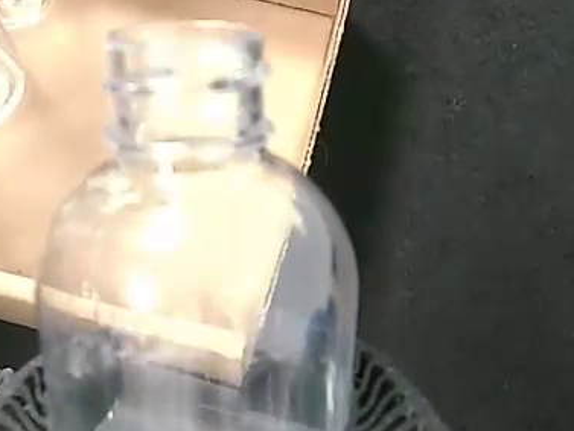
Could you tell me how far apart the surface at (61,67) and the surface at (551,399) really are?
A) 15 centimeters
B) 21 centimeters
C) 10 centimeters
B
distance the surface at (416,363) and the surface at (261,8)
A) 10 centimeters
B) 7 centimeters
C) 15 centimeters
C
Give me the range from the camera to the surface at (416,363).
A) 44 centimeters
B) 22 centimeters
B
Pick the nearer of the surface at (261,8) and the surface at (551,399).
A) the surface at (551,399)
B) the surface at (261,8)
A
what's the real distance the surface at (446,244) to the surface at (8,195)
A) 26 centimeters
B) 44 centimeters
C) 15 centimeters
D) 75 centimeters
C
